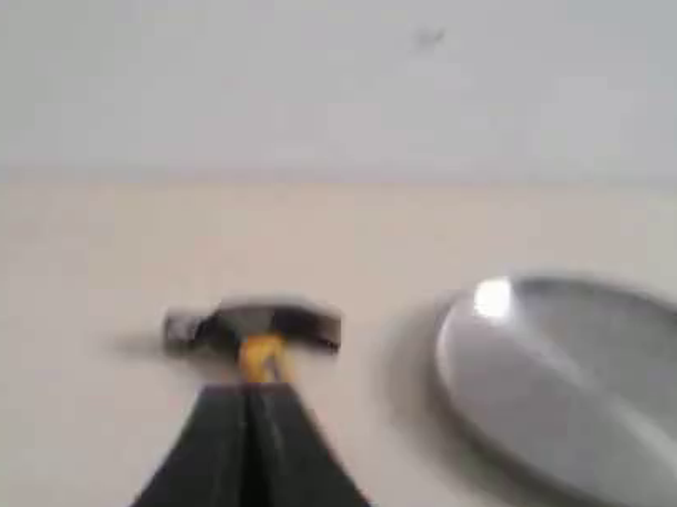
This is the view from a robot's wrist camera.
> What side-to-side motion aligns the claw with the plate at <614, 391>? Measure in mm. No need to be exact. Tell me briefly.
214 mm right or so.
> In 3D, how far are the fingertips from the hammer at <253, 331>? Measure in mm. No need to be exact. Tell me briefly.
It measures 374 mm.
> What's the camera depth reading for the plate at <614, 391>? Measure in mm. No need to be exact. Tell me briefly.
The depth is 482 mm.
